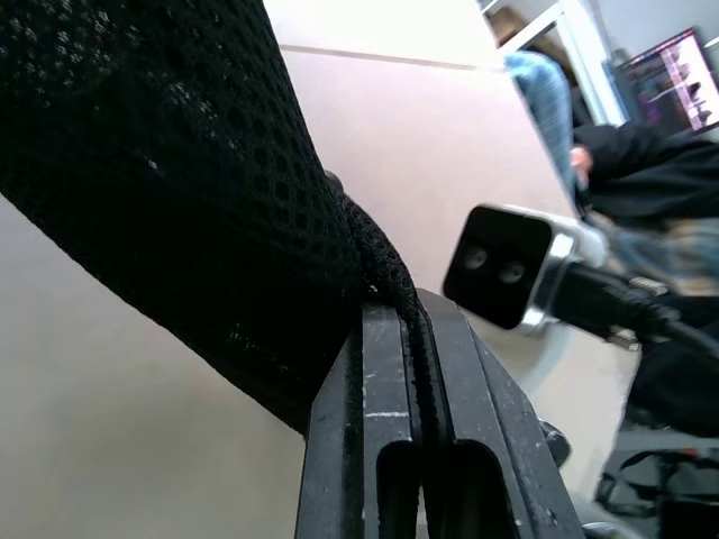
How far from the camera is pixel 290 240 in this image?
75 millimetres

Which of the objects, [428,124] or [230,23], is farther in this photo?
[428,124]

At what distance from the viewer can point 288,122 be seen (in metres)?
0.072

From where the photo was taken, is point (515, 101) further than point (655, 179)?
No

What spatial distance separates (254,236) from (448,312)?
0.036 m

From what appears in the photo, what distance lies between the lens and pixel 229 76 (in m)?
0.066

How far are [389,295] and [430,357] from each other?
1.8 centimetres

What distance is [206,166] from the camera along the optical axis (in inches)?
2.65

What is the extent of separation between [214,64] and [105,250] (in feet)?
0.118

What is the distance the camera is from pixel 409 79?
35.5 centimetres

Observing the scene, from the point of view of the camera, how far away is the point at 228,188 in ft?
0.226

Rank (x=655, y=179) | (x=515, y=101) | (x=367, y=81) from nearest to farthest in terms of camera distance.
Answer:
(x=367, y=81), (x=515, y=101), (x=655, y=179)

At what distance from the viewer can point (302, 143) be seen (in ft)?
0.246

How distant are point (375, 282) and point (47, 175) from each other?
0.057 meters

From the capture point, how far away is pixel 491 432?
0.059 metres

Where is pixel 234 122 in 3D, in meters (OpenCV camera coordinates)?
(-0.019, -0.023, 0.068)

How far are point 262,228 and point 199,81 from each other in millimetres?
23

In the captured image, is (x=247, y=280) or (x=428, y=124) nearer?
(x=247, y=280)

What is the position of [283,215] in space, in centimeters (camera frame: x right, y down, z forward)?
(-1.2, -0.9, 7.3)

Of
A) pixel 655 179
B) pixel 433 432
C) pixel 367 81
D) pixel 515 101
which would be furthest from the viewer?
pixel 655 179

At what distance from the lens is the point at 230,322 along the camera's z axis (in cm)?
8.3

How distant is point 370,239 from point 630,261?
2.932ft

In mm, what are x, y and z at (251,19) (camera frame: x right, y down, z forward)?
(-17, -39, 68)
